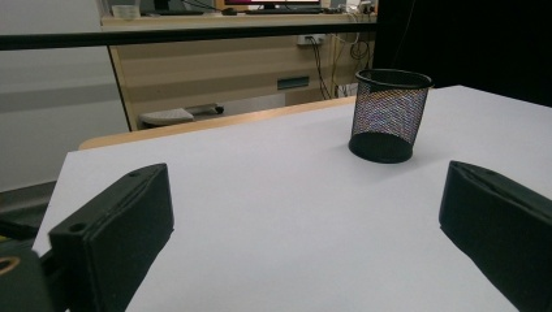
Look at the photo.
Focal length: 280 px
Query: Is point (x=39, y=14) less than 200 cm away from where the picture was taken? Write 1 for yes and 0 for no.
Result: 1
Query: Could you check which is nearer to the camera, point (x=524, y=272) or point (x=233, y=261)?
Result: Point (x=524, y=272)
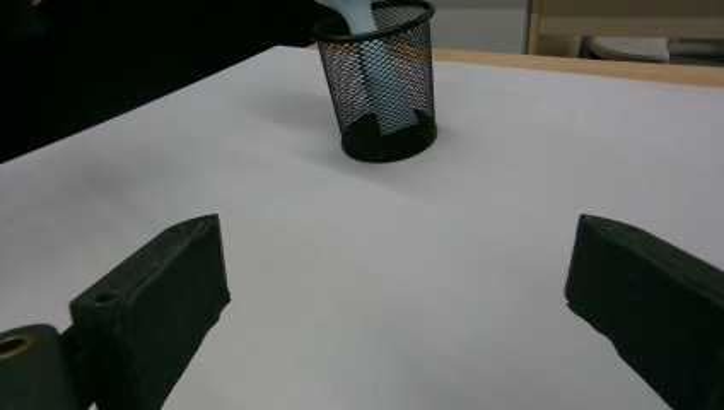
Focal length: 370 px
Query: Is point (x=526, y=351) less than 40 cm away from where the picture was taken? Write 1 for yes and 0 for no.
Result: 1
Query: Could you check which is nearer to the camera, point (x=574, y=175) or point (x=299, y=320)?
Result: Point (x=299, y=320)
